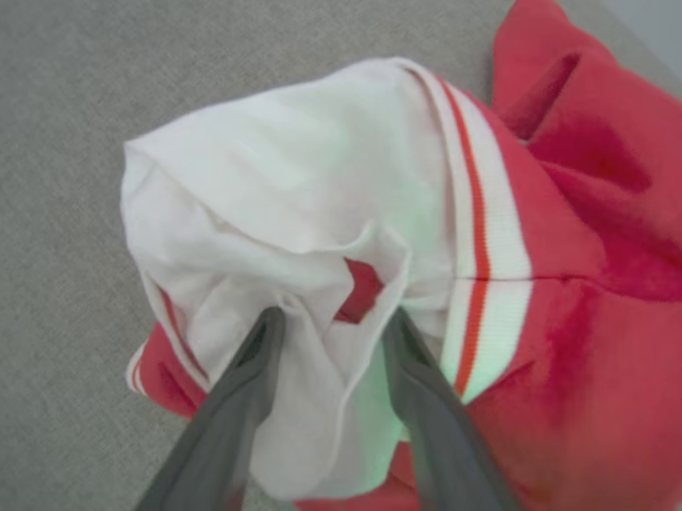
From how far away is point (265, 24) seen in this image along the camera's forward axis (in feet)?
0.572

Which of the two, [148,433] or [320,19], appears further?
[320,19]

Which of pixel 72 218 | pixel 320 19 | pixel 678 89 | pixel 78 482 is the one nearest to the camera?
pixel 78 482

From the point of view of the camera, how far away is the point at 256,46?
170mm

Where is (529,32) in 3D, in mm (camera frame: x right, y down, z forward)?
(92, -109, 179)

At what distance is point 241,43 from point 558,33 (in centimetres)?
14.8

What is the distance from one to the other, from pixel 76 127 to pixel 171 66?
1.99 inches

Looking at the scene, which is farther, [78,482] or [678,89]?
[678,89]

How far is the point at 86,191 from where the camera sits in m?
0.145

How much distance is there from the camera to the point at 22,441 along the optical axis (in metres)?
0.126

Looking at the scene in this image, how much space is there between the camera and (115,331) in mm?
133

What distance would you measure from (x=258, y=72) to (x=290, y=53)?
1.8cm

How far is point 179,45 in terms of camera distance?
0.166 metres

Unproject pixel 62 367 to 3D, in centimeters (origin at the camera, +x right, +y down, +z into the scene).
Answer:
(-11.2, 4.5, 13.1)

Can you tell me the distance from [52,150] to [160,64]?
62 mm

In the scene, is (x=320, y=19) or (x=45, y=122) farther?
(x=320, y=19)

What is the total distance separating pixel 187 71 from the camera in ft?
0.534

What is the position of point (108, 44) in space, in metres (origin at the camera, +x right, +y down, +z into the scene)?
(-0.110, -0.100, 0.164)

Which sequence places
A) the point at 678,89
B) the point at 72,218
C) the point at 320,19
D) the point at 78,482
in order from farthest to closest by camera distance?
the point at 678,89, the point at 320,19, the point at 72,218, the point at 78,482

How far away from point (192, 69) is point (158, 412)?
15.1 centimetres

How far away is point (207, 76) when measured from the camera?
0.163 metres

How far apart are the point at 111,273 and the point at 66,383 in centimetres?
4.7

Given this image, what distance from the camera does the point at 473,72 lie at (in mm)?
180
